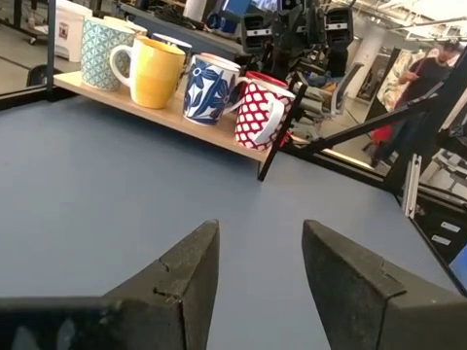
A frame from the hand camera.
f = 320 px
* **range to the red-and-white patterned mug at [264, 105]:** 50 cm
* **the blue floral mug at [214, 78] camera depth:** 52 cm
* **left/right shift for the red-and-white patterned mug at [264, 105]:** right by 4 cm
